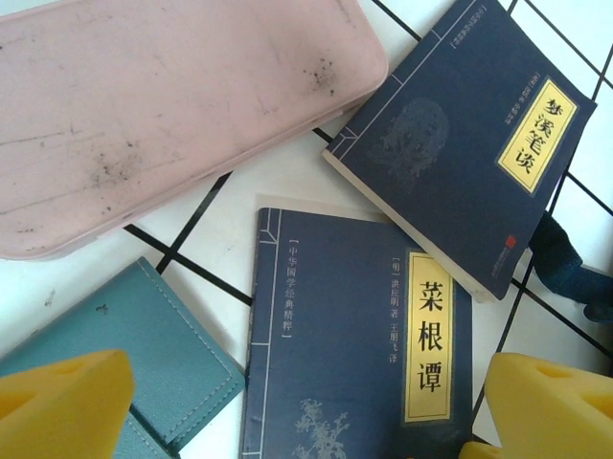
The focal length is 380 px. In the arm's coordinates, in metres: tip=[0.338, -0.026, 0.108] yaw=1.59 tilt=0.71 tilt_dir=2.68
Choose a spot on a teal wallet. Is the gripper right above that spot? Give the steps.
Teal wallet: pixel (170, 349)
Going straight down, the gripper lands at: (234, 330)
Offset right in the image ≈ -0.030 m
Offset up in the image ≈ -0.004 m
Image right, in the arm's axes = (cos(yaw), sin(yaw)) = (cos(1.59), sin(1.59)) = (-0.019, 1.000)
Image up, in the arm's axes = (-sin(yaw), cos(yaw)) = (-1.000, -0.019)
Move = offset right × image right + offset up × image up = -0.030 × (-0.019, 1.000) + (-0.004) × (-1.000, -0.019) = (0.005, -0.030) m
Goal = tip + move = (0.338, -0.026) + (0.005, -0.030) = (0.343, -0.056) m
Distance to move = √(0.005² + (-0.030)²) = 0.030 m
Lined up (within 0.02 m)? 0.030 ≥ 0.02, so no
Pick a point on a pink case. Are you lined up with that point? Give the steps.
Pink case: pixel (145, 115)
Going straight down, the gripper lands at: (234, 330)
Offset right in the image ≈ -0.045 m
Offset up in the image ≈ 0.091 m
Image right, in the arm's axes = (cos(yaw), sin(yaw)) = (cos(1.59), sin(1.59)) = (-0.019, 1.000)
Image up, in the arm's axes = (-sin(yaw), cos(yaw)) = (-1.000, -0.019)
Move = offset right × image right + offset up × image up = -0.045 × (-0.019, 1.000) + 0.091 × (-1.000, -0.019) = (-0.090, -0.047) m
Goal = tip + move = (0.338, -0.026) + (-0.090, -0.047) = (0.248, -0.073) m
Distance to move = √((-0.090)² + (-0.047)²) = 0.102 m
Lined up (within 0.02 m)? 0.102 ≥ 0.02, so no
